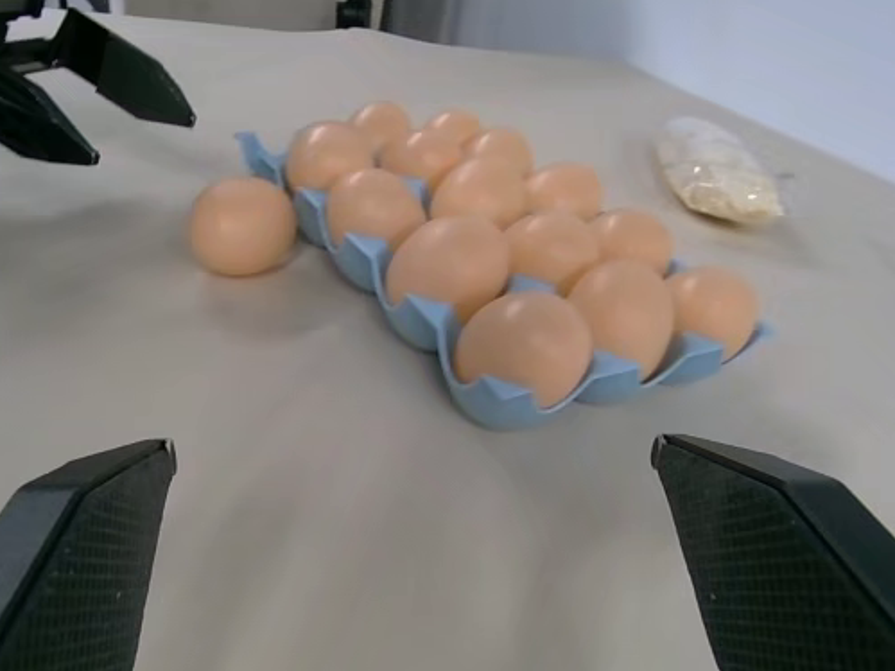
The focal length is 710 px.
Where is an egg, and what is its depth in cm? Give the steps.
Location: (526, 339)
Endpoints: (467, 326), (589, 363)
Apparent span = √((589 - 467)² + (363 - 326)²) = 127 px
Actual span ≈ 4.0 cm
Distance = focal length · actual span / apparent span = 710 · 4.0 / 127 = 22.4 cm
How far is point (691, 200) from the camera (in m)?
0.458
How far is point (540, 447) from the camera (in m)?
0.244
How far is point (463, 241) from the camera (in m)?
0.254
